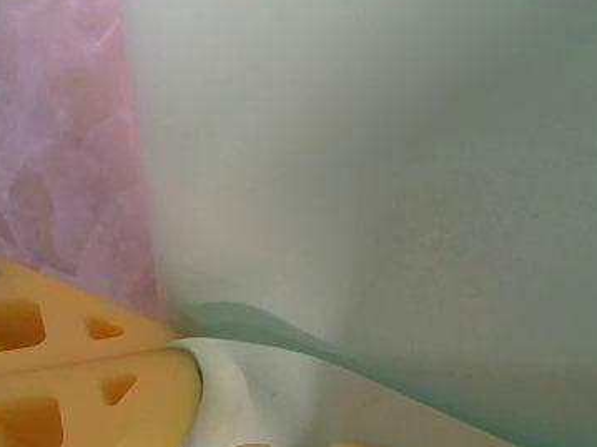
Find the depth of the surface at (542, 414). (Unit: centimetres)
7.1 cm
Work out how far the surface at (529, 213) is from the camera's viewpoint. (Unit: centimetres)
6.8 cm
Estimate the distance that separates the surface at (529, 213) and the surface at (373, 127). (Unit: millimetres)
22 mm
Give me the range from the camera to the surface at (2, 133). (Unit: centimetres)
15.9 cm
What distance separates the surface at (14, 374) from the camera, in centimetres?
8.8 cm
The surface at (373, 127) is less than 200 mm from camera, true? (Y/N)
Y
